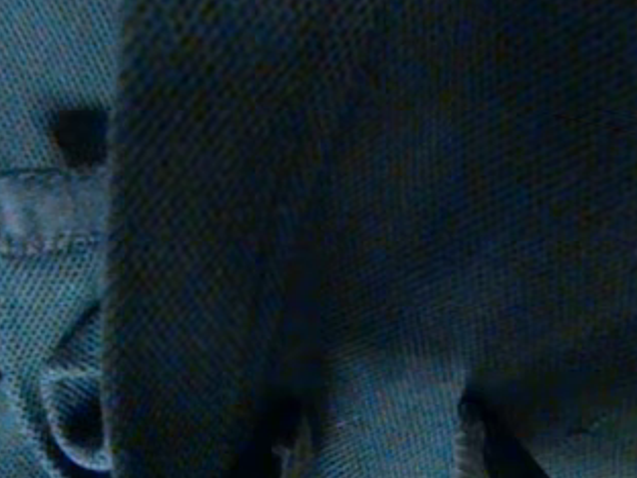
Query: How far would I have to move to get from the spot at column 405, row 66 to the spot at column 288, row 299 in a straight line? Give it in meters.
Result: 0.035
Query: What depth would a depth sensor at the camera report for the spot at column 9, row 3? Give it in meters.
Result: 0.084
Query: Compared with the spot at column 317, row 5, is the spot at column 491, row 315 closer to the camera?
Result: no
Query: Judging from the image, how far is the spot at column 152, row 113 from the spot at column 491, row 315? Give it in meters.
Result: 0.053
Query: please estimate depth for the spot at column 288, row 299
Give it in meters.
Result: 0.091
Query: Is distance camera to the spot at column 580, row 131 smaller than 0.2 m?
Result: yes
